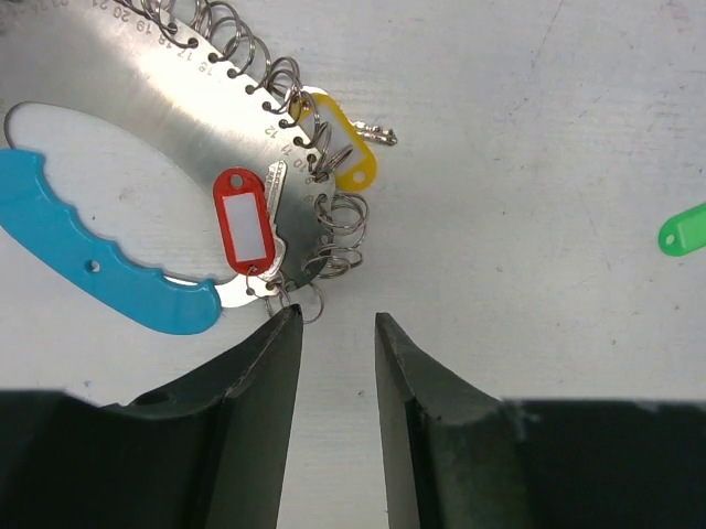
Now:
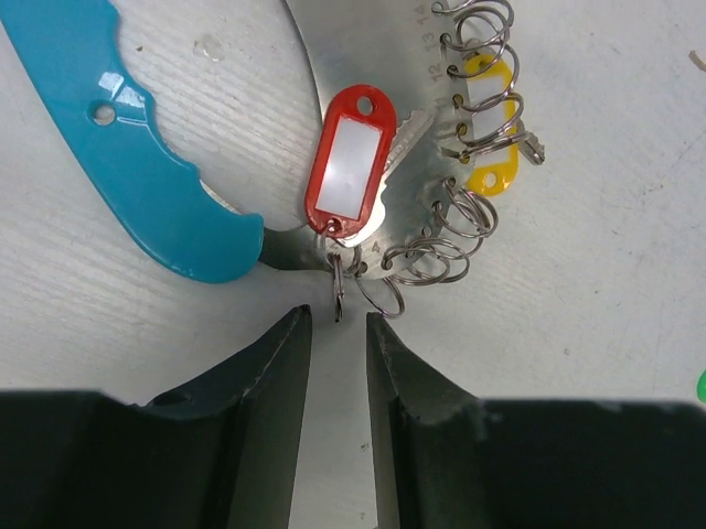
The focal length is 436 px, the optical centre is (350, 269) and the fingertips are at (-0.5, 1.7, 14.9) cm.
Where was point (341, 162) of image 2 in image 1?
[238, 226]
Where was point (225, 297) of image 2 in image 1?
[214, 335]
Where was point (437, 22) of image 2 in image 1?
[255, 97]
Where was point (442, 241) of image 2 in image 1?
[340, 239]
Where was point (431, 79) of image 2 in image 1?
[271, 138]
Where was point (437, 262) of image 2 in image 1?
[348, 253]
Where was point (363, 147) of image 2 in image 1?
[247, 209]
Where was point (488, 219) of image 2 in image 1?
[365, 209]
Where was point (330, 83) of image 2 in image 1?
[206, 179]
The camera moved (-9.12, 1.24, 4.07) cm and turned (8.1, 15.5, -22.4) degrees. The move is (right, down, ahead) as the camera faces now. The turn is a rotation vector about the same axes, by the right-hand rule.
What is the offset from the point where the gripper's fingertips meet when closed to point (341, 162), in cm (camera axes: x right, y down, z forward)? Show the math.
Match in image 1: (238, 226)
Lens distortion: small
With the camera's turn undone = (238, 226) rotated by (-8.1, -15.5, 22.4) degrees = (121, 218)
Parallax in x = 121 - 341 = -220 px
Pixels from centre = 121 - 350 = -229 px
Depth = (focal length * move right - pixels from centre * move ahead) / parallax = (436 * (-9.12) - (-229) * 4.07) / (-220) = (-3976.32 - (-932.03)) / (-220) = -3044.29 / (-220) = 13.8 cm
Right of the camera = (x - centre x) * depth / focal length = (341 - 350) * 13.8 / 436 = -0.3 cm
Down from the camera = (y - centre y) * depth / focal length = (162 - 269) * 13.8 / 436 = -3.4 cm
From the fingertips = (right, down, depth) - fingertips = (-0.3, -3.4, 13.8) - (-0.5, 1.7, 14.9) = (0.2, -5.1, -1.1) cm
Would the fingertips close on that exact spot? no
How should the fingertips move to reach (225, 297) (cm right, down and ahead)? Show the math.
Match in image 1: (214, 335)
Lens distortion: small
With the camera's turn undone = (214, 335) rotated by (-8.1, -15.5, 22.4) degrees = (34, 320)
Parallax in x = 34 - 225 = -191 px
Pixels from centre = 34 - 350 = -316 px
Depth = (focal length * move right - pixels from centre * move ahead) / parallax = (436 * (-9.12) - (-316) * 4.07) / (-191) = (-3976.32 - (-1286.12)) / (-191) = -2690.2 / (-191) = 14.1 cm
Right of the camera = (x - centre x) * depth / focal length = (225 - 350) * 14.1 / 436 = -4.0 cm
Down from the camera = (y - centre y) * depth / focal length = (297 - 269) * 14.1 / 436 = 0.9 cm
From the fingertips = (right, down, depth) - fingertips = (-4.0, 0.9, 14.1) - (-0.5, 1.7, 14.9) = (-3.5, -0.8, -0.8) cm
Would the fingertips close on that exact spot? maybe
